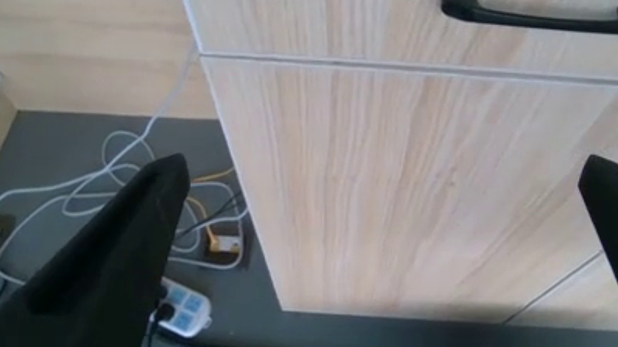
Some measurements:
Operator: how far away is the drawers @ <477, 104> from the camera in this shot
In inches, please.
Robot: 15.8
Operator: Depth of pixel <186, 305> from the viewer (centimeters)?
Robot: 102.3
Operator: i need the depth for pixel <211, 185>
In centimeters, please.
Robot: 113.8
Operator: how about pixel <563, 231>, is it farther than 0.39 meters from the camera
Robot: yes
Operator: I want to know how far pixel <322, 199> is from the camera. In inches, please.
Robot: 22.2
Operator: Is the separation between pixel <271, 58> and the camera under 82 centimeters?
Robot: yes
